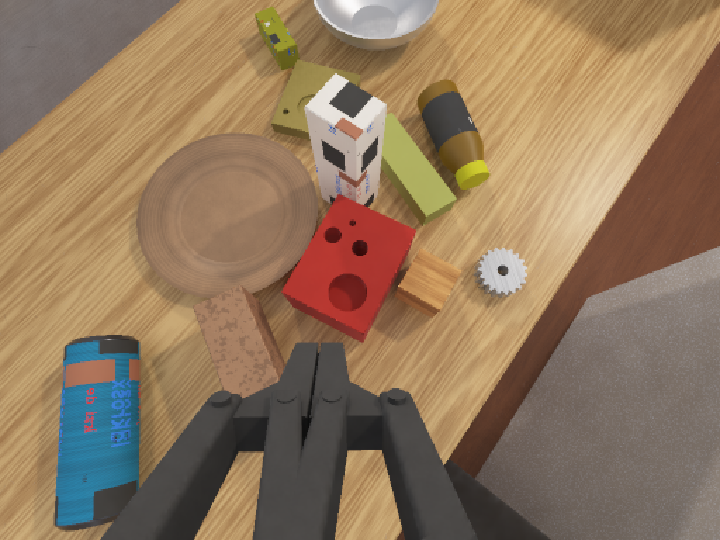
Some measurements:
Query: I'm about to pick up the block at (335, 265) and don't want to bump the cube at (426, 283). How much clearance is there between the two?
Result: 0.6 cm
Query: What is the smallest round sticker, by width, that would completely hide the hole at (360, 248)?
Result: 1.3 cm
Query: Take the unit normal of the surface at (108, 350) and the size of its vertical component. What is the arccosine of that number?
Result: 39 degrees
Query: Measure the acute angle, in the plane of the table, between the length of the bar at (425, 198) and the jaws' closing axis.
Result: 59 degrees
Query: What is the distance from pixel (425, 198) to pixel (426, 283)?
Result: 8.8 cm
